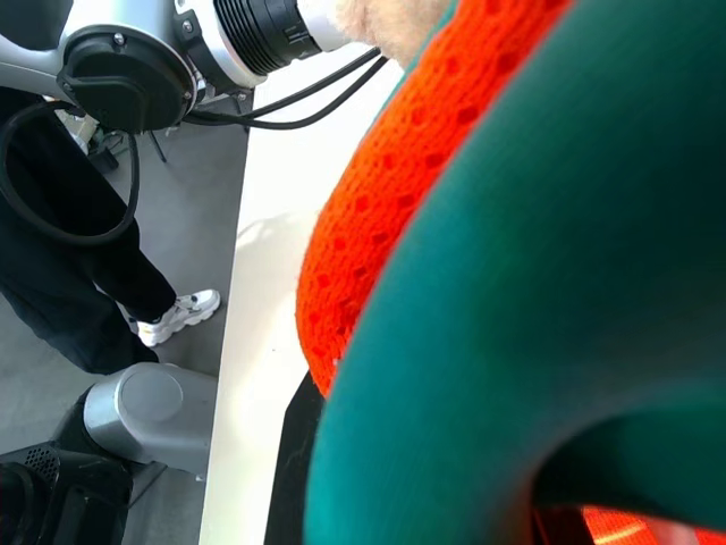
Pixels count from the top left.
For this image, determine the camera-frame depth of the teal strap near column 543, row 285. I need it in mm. ~54mm
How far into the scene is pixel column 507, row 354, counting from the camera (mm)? ~57mm
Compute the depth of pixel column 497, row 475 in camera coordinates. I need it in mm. ~61mm
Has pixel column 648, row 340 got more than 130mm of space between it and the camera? No
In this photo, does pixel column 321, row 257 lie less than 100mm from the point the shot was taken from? Yes
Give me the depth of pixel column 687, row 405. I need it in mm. ~62mm
